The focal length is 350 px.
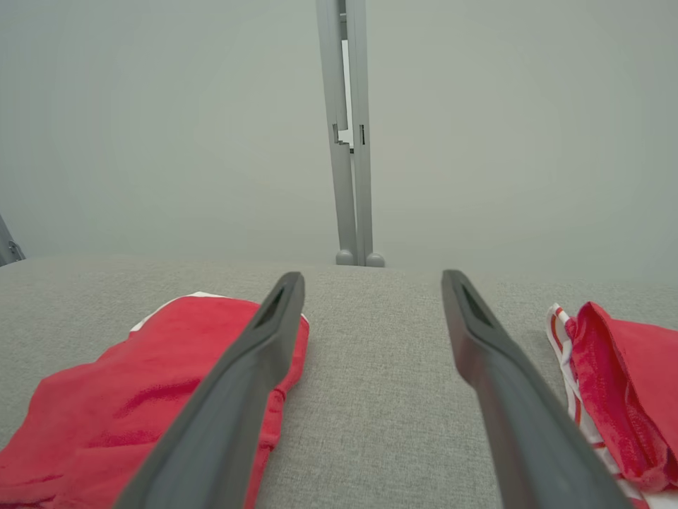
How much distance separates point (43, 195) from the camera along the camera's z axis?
0.94 meters

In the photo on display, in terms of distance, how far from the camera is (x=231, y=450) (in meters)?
0.06

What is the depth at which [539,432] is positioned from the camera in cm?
5.8

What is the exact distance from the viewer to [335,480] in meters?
0.20

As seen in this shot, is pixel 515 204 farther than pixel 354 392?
Yes

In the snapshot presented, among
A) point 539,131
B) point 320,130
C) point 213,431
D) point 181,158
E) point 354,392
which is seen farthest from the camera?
point 181,158

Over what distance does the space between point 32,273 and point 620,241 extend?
38.29 inches

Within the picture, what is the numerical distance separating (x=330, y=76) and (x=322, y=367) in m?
0.54

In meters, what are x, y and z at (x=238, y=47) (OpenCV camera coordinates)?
(-0.184, -0.382, 0.643)

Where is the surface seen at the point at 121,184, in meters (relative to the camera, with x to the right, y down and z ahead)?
(-0.520, -0.168, 0.854)

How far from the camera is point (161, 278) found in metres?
0.45

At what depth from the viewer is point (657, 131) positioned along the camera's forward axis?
0.52m

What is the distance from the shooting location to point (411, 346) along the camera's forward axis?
0.30 metres

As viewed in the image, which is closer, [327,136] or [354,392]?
[354,392]

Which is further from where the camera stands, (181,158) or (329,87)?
(181,158)

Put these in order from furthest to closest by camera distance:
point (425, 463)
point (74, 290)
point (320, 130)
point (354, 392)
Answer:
point (320, 130) → point (74, 290) → point (354, 392) → point (425, 463)

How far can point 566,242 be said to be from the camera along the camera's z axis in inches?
25.08

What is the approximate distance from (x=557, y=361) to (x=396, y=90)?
1.656ft

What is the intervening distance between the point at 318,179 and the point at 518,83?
39.9 centimetres

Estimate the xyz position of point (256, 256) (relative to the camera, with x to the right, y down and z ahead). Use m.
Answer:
(-0.196, 0.006, 0.850)

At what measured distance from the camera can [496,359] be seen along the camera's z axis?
0.07 meters

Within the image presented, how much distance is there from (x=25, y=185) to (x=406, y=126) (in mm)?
999

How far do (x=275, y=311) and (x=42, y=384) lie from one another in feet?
0.77
